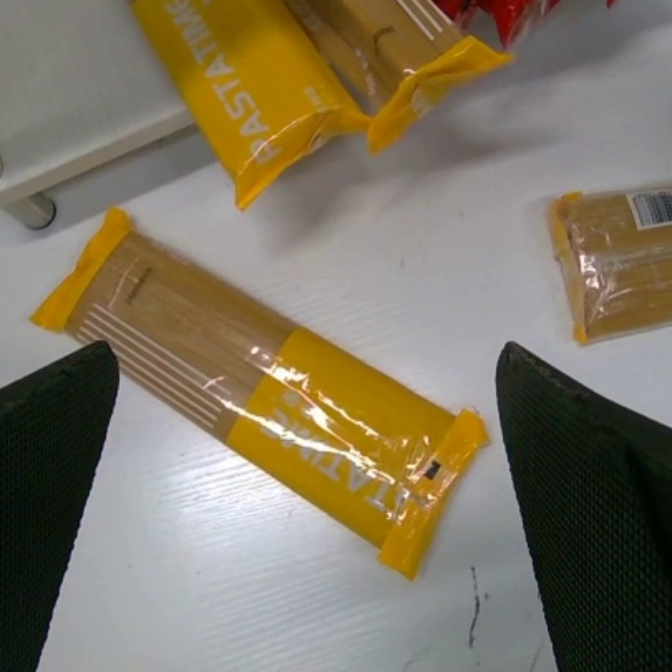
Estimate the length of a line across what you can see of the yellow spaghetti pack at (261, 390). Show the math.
Real span ≈ 26.5 cm
Edges: (68, 277), (446, 498)
Span in the image = √((446 - 68)² + (498 - 277)²) = 438 px
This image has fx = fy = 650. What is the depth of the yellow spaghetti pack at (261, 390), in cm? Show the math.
Distance = focal length × real span / span in the image = 650 × 26.5 / 438 = 39.3 cm
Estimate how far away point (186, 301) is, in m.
0.399
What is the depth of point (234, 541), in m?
0.375
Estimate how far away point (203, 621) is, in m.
0.364
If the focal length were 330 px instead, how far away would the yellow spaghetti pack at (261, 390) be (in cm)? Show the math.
Distance = focal length × real span / span in the image = 330 × 26.5 / 438 = 20.0 cm
